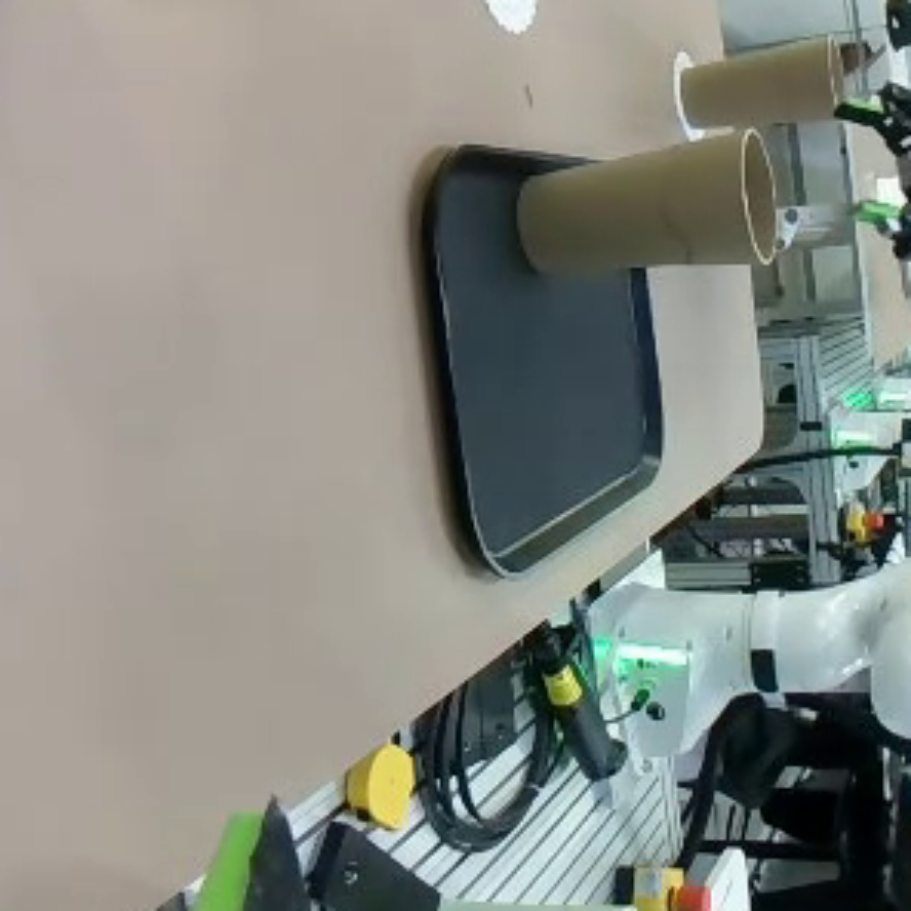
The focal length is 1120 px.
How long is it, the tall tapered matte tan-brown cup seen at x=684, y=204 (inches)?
6.6 in

